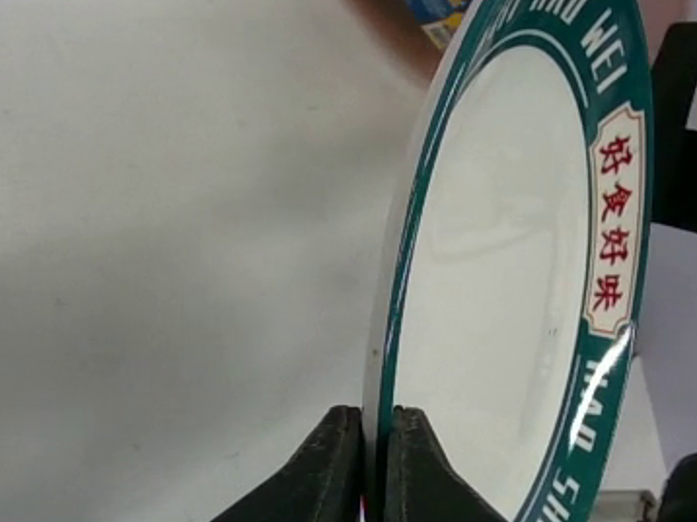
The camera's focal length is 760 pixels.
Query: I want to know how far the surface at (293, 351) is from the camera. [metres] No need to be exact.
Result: 0.40 m.
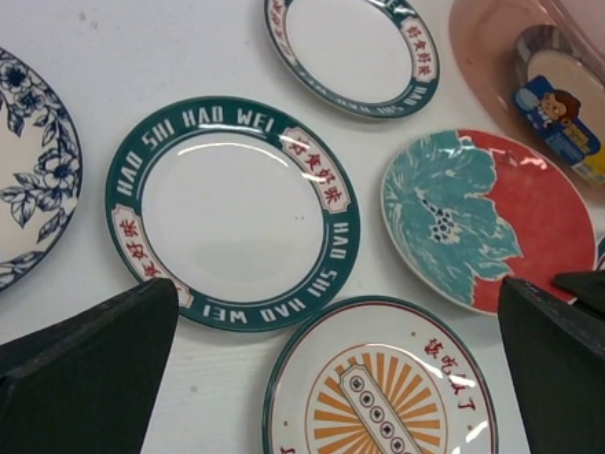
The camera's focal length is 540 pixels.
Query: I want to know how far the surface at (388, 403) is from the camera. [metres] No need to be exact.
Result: 0.42 m.
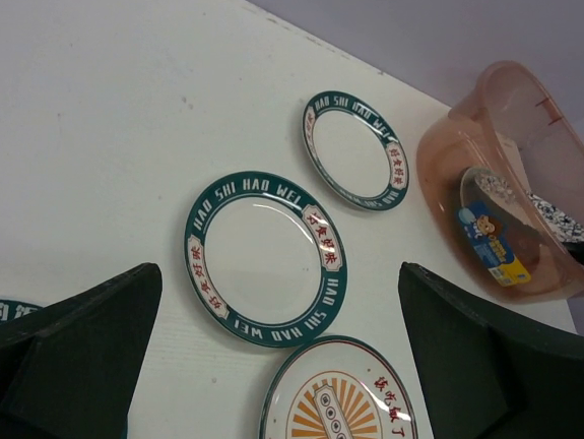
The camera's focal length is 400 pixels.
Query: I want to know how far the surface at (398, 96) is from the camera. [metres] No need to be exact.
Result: 0.73 m.
